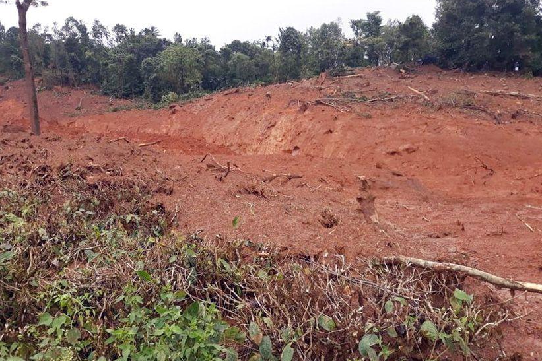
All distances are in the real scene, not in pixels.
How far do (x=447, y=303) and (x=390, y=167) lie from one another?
6913 mm

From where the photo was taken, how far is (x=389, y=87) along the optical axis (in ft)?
42.8

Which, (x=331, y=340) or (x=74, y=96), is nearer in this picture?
(x=331, y=340)

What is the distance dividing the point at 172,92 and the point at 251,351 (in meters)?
18.0

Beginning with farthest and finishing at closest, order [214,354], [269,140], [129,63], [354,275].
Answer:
[129,63]
[269,140]
[354,275]
[214,354]

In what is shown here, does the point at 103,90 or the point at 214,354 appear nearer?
the point at 214,354

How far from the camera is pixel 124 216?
425 cm

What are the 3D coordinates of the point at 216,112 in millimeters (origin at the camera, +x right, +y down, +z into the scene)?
(-1944, -2411, 14220)

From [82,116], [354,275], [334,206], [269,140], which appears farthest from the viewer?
[82,116]

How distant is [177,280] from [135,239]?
3.30 feet

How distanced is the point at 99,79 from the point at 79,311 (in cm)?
2466

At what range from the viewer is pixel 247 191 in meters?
5.94

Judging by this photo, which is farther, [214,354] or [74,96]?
[74,96]

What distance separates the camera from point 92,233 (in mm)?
3607

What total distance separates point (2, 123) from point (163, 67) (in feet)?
23.6

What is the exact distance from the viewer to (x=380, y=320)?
213cm

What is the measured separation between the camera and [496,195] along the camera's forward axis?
23.9ft

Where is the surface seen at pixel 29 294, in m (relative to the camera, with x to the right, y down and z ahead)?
(-1.54, 0.72, 2.54)

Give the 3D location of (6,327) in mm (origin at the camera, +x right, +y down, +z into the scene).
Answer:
(-1474, 818, 2217)

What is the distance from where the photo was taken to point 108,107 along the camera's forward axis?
18.8m

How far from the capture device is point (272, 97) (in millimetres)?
13243

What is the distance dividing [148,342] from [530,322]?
2323 millimetres

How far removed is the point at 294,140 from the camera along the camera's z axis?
36.5 feet
